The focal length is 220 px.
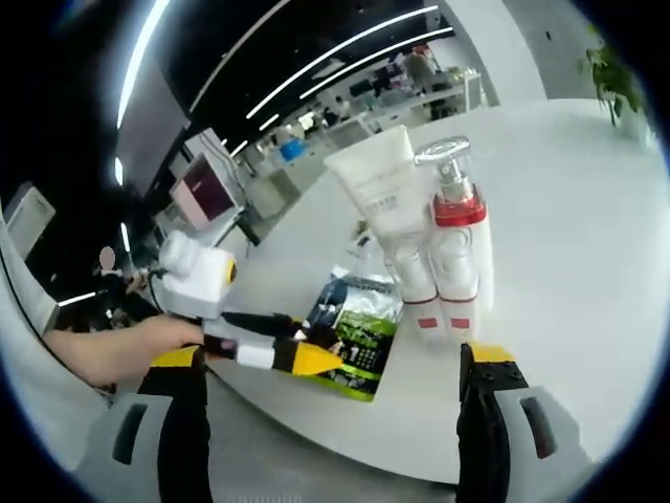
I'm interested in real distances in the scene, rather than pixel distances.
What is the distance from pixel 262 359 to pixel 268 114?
504.3 cm

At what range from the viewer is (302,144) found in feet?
9.74

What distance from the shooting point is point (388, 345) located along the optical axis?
0.22 metres

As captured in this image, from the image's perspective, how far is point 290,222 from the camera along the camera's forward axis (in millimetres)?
742

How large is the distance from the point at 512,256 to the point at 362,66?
473.6 centimetres

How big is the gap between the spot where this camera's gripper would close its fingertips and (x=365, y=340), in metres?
0.12

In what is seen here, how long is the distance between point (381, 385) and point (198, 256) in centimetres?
21.4

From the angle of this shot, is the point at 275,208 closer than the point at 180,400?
No

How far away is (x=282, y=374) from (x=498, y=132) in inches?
30.67

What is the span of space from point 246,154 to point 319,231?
4.64 meters

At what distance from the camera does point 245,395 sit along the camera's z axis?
10.10 inches

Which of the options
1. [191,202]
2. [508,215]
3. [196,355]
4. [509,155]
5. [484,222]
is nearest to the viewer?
[196,355]

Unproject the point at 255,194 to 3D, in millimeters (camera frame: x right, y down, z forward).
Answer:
(-1296, -981, 3545)

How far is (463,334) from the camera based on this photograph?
15.0 centimetres

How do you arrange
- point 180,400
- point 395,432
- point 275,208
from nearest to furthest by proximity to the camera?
1. point 180,400
2. point 395,432
3. point 275,208

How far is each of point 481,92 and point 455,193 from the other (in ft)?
6.59

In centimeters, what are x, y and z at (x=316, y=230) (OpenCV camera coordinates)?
(-3.9, -5.6, 57.0)

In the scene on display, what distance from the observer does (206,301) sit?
0.561 feet

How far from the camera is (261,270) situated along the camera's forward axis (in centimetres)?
56.8

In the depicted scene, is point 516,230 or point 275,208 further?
point 275,208

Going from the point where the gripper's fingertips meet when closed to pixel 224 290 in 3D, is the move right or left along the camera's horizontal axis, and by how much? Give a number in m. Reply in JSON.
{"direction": "left", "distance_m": 0.115}

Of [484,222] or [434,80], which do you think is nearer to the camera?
[484,222]

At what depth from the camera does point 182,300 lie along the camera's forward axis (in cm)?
16.4

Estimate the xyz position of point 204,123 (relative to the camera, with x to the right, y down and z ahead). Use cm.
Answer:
(-261.6, -264.8, 344.2)

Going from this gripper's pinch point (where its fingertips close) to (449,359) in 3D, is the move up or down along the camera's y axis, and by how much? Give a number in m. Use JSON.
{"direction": "down", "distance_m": 0.045}

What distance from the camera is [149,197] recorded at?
70.4 cm

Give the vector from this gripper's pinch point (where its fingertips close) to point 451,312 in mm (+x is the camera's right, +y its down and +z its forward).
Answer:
(75, -11, 12)
